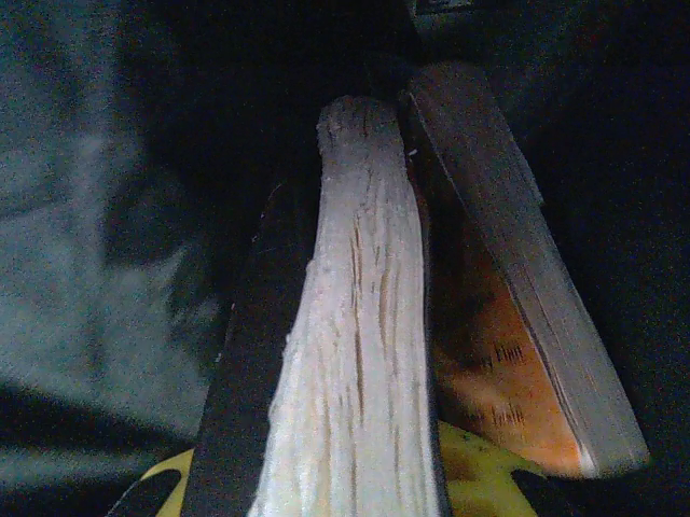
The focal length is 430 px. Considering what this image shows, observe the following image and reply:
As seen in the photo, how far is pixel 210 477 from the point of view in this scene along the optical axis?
5.5 cm

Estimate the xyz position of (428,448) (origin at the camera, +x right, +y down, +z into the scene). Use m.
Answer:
(0.011, 0.025, 0.056)

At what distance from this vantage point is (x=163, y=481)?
0.198ft

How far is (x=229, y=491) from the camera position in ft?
0.176

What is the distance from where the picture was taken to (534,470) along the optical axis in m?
0.063

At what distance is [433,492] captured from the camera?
5.3cm

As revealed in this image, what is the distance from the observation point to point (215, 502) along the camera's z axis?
5.6 cm

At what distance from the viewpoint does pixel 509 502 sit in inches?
2.17

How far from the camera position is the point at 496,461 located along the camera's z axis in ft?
0.213

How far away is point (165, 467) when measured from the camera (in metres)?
0.065
